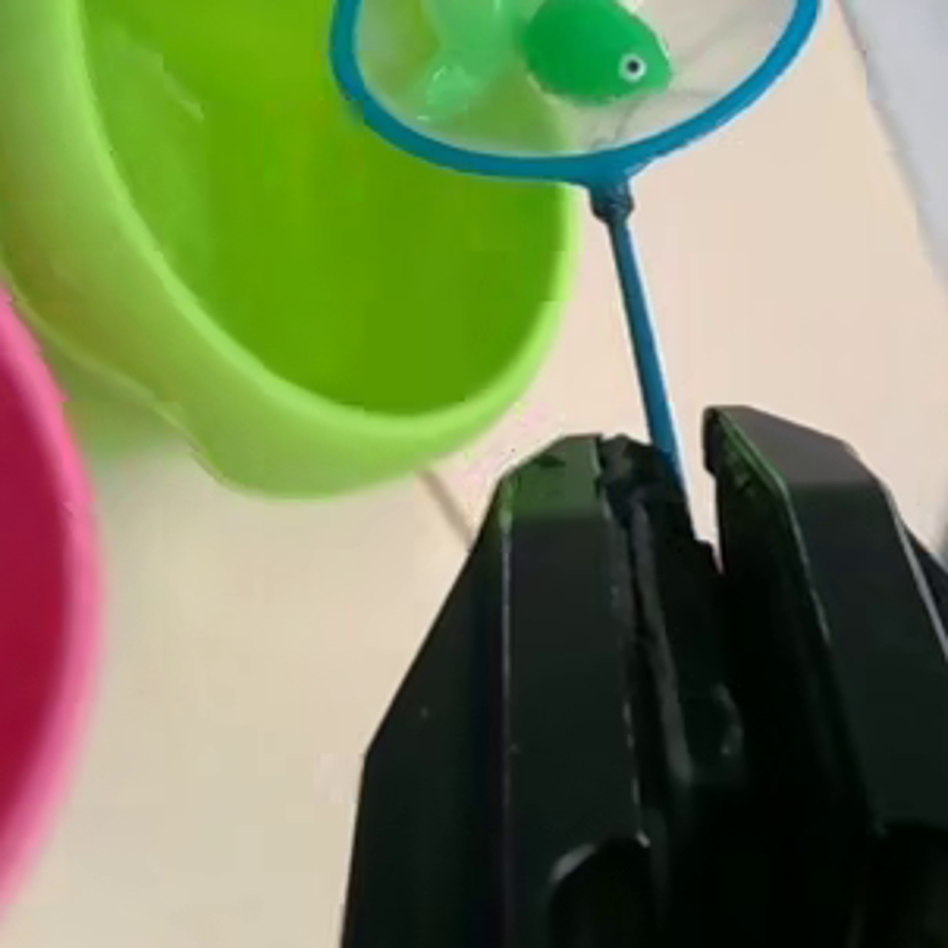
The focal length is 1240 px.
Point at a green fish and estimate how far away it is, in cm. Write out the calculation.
Position in the image: (579, 39)
Endpoints: (436, 38), (646, 22)
Span in the image = sqrt((646 - 436)**2 + (38 - 22)**2) = 211 px
Actual span ~ 3.3 cm
Depth = focal length * actual span / span in the image = 1240 * 3.3 / 211 = 19.4 cm
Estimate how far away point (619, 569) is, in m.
0.07
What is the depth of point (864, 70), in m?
0.58
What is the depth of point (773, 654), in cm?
6.6
